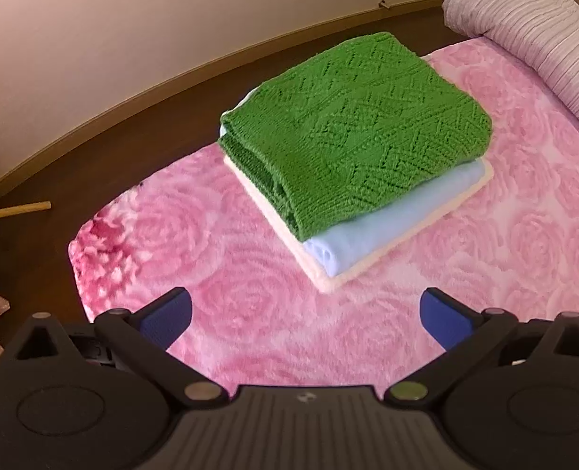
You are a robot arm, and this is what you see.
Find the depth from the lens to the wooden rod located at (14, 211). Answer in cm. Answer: 97.5
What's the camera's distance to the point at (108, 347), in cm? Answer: 8.2
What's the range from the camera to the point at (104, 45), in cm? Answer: 92.8
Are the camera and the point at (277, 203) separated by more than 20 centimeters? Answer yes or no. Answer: Yes.
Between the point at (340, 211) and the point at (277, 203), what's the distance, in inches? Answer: 2.6
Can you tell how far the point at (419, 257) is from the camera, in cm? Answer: 42.9
